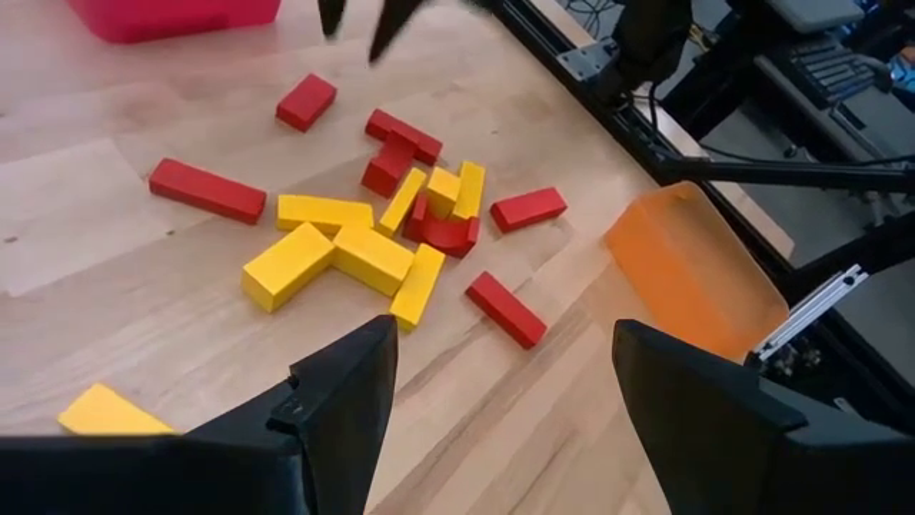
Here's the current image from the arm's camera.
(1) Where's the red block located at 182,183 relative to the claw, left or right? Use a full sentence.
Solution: To grasp the red block located at 182,183, the jaws have to slide left.
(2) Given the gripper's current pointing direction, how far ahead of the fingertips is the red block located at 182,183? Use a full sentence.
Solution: Projected onto the approach axis, the distance from the fingertips to the red block located at 182,183 comes to 9.3 in.
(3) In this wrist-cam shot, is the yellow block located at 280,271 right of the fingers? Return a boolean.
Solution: false
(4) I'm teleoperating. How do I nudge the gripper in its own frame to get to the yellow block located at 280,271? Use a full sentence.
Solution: In the gripper's frame, the offset from the fingertips to the yellow block located at 280,271 is 5.3 in left, 2.3 in down and 7.9 in forward.
